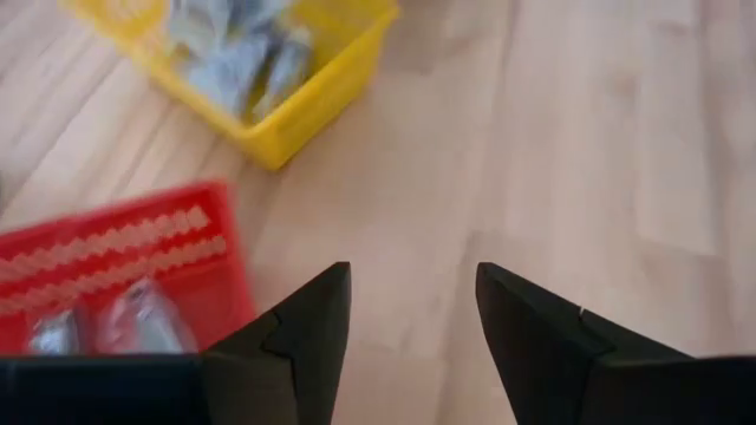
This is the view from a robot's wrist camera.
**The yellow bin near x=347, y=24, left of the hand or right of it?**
Left, I think.

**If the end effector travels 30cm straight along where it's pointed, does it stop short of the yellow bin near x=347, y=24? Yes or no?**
no

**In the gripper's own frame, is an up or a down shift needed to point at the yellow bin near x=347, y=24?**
You'd move up.

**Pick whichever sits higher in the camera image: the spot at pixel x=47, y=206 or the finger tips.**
The spot at pixel x=47, y=206 is higher in the camera image.

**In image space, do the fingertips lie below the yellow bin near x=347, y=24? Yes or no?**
Yes.

